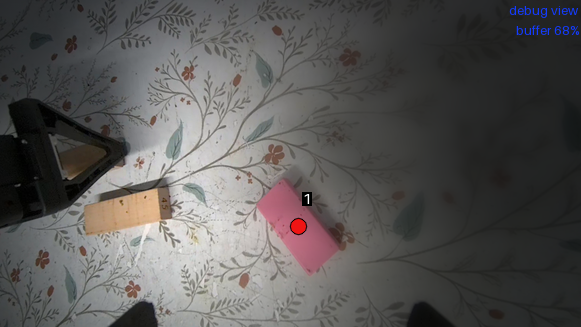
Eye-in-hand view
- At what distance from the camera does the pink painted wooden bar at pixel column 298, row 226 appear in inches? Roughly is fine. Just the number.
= 7
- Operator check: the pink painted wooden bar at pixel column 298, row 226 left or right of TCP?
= right
